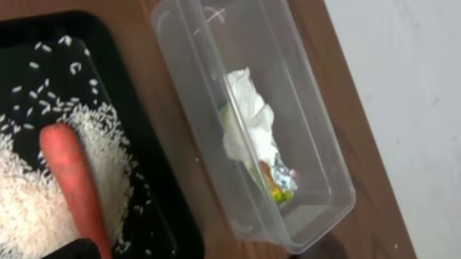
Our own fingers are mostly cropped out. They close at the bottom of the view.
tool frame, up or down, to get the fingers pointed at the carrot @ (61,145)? down
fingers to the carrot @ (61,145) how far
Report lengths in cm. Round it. 31 centimetres
